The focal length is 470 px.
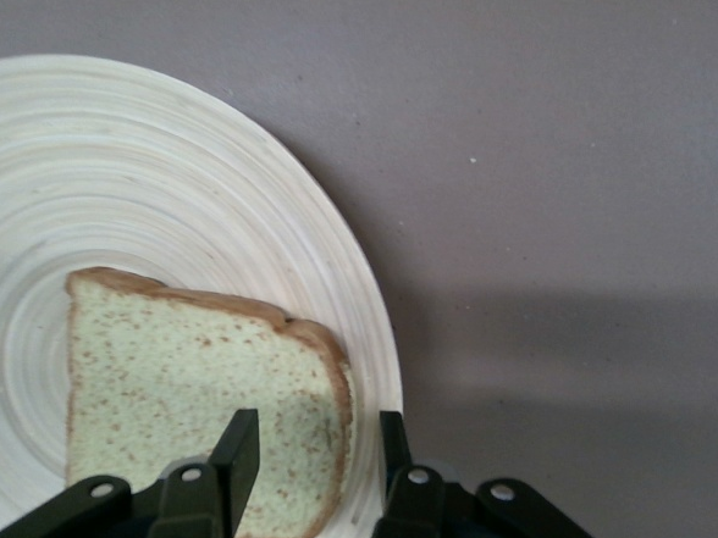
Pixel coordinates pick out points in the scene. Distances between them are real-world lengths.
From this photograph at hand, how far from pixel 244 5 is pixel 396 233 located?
0.437ft

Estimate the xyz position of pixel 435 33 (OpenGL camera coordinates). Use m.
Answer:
(0.035, 0.109, -0.217)

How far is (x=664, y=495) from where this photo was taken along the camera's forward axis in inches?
8.96

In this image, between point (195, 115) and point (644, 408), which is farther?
point (644, 408)

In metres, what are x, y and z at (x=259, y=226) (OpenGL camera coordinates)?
(-0.045, 0.019, -0.213)

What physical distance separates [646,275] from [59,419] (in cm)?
29.9

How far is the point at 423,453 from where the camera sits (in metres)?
0.24

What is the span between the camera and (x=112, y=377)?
0.708 ft

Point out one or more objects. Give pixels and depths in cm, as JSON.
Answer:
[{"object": "bread", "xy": [189, 361], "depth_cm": 20.9}]

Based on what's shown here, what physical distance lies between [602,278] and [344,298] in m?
0.12

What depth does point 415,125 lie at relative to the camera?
0.730ft

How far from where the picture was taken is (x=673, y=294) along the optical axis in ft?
0.71

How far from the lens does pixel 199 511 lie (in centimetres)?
10.1

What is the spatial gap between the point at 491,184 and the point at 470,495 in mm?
146

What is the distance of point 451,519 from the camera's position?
0.350ft

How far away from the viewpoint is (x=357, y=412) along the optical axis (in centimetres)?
21.0
